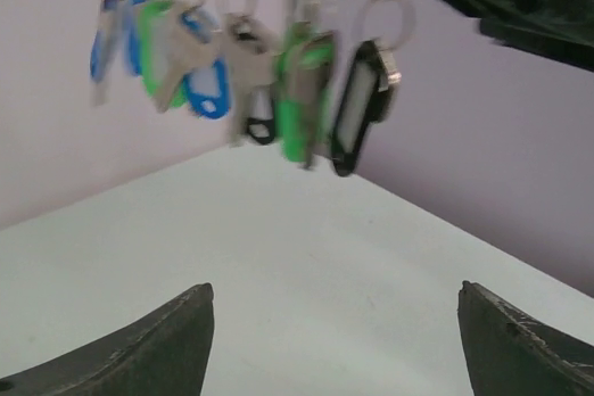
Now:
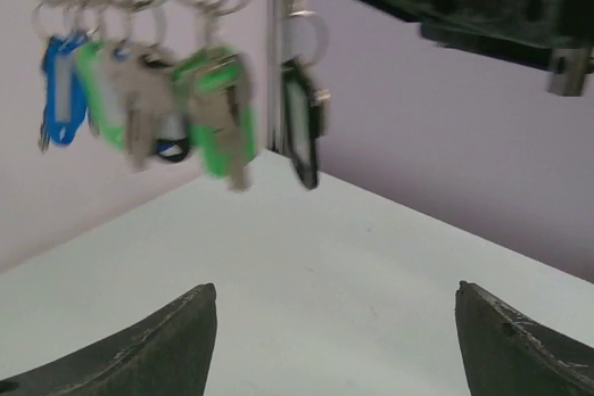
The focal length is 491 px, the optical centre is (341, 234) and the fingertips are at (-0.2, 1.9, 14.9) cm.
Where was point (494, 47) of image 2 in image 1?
[558, 50]
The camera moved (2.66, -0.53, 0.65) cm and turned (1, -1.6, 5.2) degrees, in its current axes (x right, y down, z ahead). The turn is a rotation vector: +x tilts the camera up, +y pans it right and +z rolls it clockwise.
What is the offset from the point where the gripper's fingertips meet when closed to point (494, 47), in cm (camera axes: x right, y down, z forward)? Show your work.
Match in image 1: (558, 50)
Lens distortion: small
Without the rotation = (558, 50) rotated by (-1, 1.6, -5.2) degrees = (556, 38)
Disparity in x = 556 - 494 = 62 px
Pixels from centre = 556 - 341 = 215 px
Depth = (focal length * move right - pixels from centre * move ahead) / disparity = (491 * 2.66 - 215 * 0.65) / 62 = (1306.06 - 139.75) / 62 = 1166.31 / 62 = 18.8 cm
Right of the camera = (x - centre x) * depth / focal length = (494 - 341) * 18.8 / 491 = 5.9 cm
Down from the camera = (y - centre y) * depth / focal length = (47 - 234) * 18.8 / 491 = -7.2 cm
Offset = (right, down, depth) - fingertips = (5.9, -7.2, 18.8) - (-0.2, 1.9, 14.9) = (6.1, -9.1, 3.9) cm
Is that point where the fingertips would close? no
